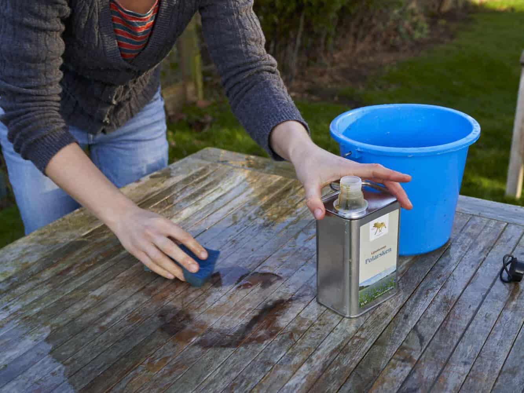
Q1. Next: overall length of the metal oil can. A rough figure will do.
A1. 0.2 m

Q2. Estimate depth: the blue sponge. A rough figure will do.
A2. 1.6 m

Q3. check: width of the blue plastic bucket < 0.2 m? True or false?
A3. false

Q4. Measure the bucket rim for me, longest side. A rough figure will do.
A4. 0.3 m

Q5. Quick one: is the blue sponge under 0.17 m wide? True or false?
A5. true

